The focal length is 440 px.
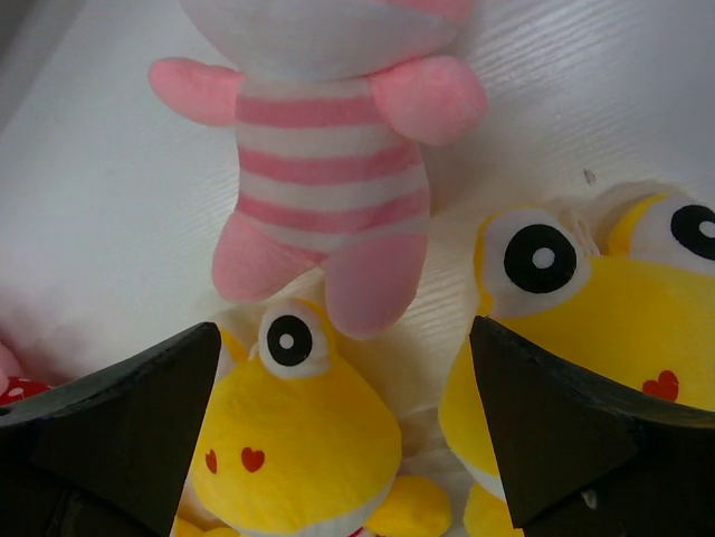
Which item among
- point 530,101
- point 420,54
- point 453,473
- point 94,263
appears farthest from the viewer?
point 94,263

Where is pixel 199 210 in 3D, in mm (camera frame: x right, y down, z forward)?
(-90, -34, 248)

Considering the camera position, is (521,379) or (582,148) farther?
(582,148)

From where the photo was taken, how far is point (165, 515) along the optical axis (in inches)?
4.19

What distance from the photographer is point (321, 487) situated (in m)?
0.19

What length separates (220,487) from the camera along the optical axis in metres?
0.20

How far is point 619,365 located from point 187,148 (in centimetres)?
22.3

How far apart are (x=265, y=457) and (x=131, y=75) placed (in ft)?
0.67

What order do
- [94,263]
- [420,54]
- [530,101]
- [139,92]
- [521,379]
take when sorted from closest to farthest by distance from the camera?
[521,379] → [420,54] → [530,101] → [139,92] → [94,263]

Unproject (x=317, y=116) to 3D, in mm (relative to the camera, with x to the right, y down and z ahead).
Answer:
(-14, -52, 150)

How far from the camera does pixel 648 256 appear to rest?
16.5 cm

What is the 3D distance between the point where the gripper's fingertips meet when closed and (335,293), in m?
0.02

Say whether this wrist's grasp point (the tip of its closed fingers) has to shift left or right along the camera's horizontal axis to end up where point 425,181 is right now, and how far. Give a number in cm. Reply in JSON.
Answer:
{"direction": "right", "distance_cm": 3.0}

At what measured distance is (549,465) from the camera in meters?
0.09

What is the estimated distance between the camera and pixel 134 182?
25.4cm

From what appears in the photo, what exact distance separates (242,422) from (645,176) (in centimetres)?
20.4

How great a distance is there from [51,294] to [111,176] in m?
0.11

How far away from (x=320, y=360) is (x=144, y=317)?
0.14 metres

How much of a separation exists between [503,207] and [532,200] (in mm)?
13

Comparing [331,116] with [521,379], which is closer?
[521,379]

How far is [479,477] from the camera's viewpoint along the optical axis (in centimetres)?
16.7

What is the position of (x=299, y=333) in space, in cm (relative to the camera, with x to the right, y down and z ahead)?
(-2.8, 2.9, 20.6)

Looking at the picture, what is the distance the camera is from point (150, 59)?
226mm

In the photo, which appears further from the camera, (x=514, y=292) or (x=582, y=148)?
(x=582, y=148)

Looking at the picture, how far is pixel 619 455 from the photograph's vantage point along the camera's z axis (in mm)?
63

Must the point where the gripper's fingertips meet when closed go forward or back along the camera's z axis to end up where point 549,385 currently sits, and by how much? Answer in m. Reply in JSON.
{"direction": "back", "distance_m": 0.062}

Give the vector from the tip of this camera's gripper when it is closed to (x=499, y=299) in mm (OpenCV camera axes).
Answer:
(56, -9, 10)
